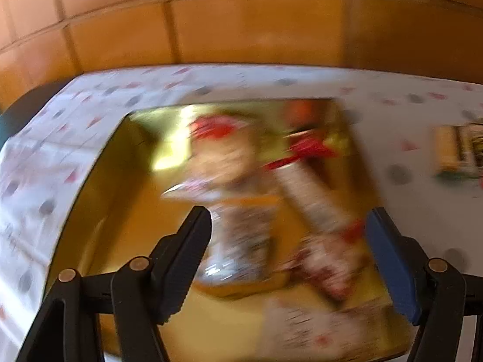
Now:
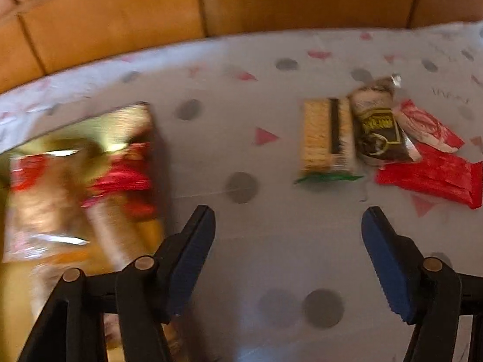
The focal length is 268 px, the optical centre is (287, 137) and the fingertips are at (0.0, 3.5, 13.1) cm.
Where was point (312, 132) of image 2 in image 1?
[445, 145]
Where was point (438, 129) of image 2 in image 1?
out of view
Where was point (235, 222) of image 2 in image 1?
[398, 197]
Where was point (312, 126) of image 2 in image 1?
[444, 142]
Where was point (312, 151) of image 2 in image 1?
[446, 157]
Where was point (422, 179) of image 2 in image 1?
out of view
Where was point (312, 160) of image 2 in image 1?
[446, 162]
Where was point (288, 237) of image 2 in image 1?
[432, 211]
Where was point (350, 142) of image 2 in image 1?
[470, 155]
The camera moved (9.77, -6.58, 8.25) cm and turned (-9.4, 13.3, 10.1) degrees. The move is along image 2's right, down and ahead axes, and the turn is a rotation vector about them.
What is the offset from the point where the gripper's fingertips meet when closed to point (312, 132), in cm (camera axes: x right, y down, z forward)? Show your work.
In image 1: (445, 145)
Lens distortion: too large to triangulate
Depth ≈ 24.8 cm
Right of the camera = (x − centre x) × depth ÷ focal length = (312 − 287) × 24.8 ÷ 268 = 2.3 cm
Down from the camera = (y − centre y) × depth ÷ focal length = (132 − 137) × 24.8 ÷ 268 = -0.5 cm
From the fingertips = (right, down, depth) − fingertips = (2.3, -0.5, 24.8) − (0.0, 3.5, 13.1) = (2.3, -4.0, 11.7) cm
Between the fingers? no
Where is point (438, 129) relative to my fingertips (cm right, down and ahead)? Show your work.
In image 1: out of view, so can't triangulate
Depth ≈ 25.9 cm
Right of the camera ≈ 16.5 cm
Down from the camera ≈ -0.9 cm
From the fingertips = (right, down, depth) − fingertips = (16.5, -0.9, 25.9) − (0.0, 3.5, 13.1) = (16.5, -4.4, 12.8) cm
Between the fingers? no
